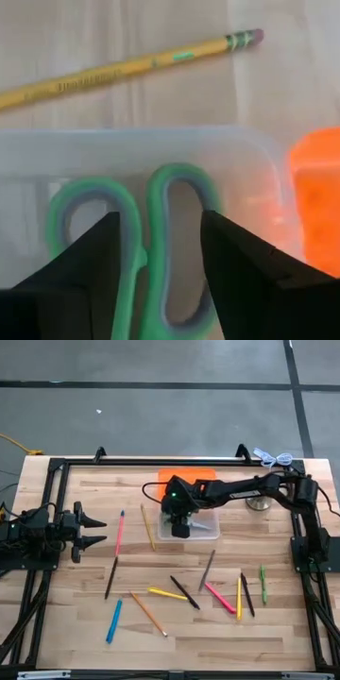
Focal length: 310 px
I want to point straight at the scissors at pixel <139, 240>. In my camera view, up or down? In the camera picture, the vertical way to aim at the scissors at pixel <139, 240> is down.
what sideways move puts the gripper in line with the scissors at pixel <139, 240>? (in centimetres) Measured sideways from the fingers, the position of the scissors at pixel <139, 240> is 0.7 centimetres to the left.
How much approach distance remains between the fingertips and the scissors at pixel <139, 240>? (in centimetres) For the fingertips to be even with the scissors at pixel <139, 240>, the arm must advance 0.7 centimetres.
